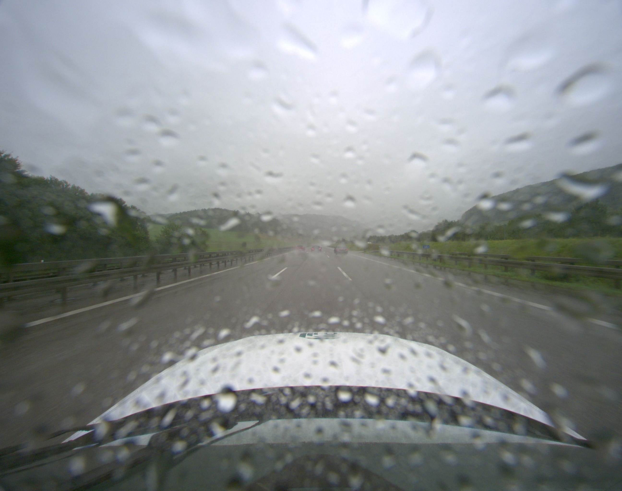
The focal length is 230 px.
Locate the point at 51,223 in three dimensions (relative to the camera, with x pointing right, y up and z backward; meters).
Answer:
(-30.49, 2.34, -26.86)

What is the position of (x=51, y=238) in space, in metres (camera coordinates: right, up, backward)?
(-30.40, 0.67, -26.78)

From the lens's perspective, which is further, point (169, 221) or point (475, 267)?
point (169, 221)

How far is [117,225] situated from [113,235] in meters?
6.46

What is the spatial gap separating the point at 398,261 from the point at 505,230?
40551 mm

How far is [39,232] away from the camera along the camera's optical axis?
2553cm

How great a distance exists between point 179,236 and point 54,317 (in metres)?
53.3

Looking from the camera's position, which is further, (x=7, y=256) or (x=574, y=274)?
(x=7, y=256)

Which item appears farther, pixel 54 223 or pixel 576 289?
pixel 54 223

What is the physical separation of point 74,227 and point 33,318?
33381 millimetres

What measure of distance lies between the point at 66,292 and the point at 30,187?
2842cm

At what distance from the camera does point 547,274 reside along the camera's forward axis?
8.90 metres

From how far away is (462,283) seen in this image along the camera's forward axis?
8.62 metres

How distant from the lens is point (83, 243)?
30.1m

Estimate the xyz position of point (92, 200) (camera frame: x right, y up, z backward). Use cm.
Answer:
(-6645, 1284, -6946)

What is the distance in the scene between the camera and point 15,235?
23326 mm

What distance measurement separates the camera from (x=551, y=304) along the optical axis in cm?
559

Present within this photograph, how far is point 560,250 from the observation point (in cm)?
1141

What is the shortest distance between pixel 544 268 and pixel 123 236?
158ft

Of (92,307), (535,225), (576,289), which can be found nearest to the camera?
(92,307)

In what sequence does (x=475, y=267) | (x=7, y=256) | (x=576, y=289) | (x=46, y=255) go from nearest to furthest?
1. (x=576, y=289)
2. (x=475, y=267)
3. (x=7, y=256)
4. (x=46, y=255)

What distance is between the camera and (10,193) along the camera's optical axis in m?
21.7

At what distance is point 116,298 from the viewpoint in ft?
22.9
